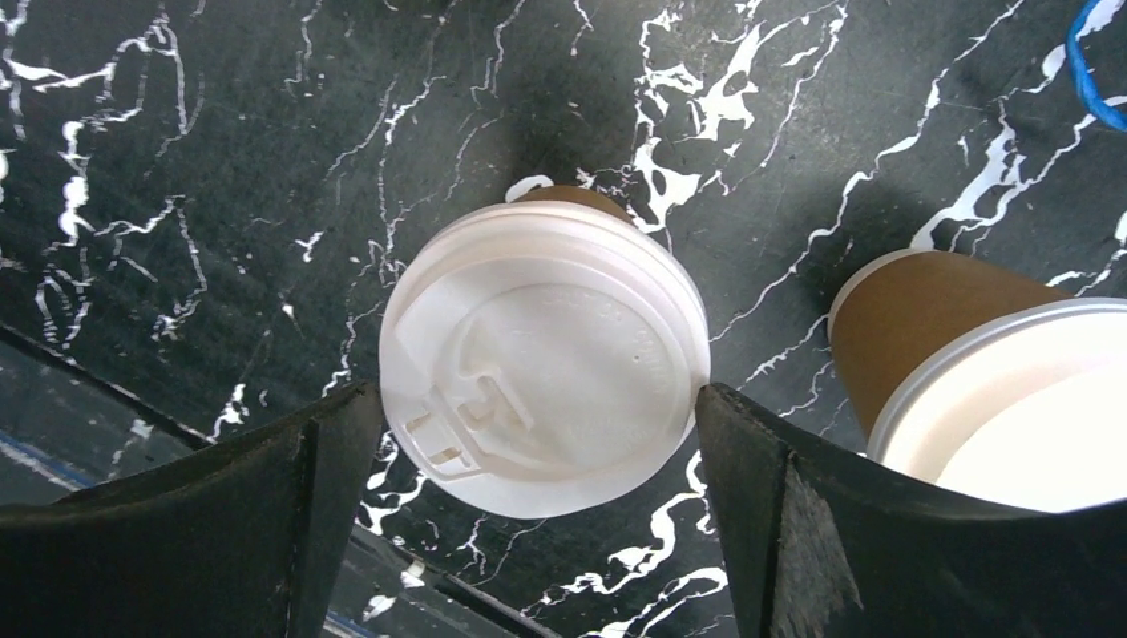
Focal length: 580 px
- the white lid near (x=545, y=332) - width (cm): 8.2
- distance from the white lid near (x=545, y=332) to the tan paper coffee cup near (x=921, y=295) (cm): 12.8
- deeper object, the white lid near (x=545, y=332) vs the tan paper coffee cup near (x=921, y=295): tan paper coffee cup
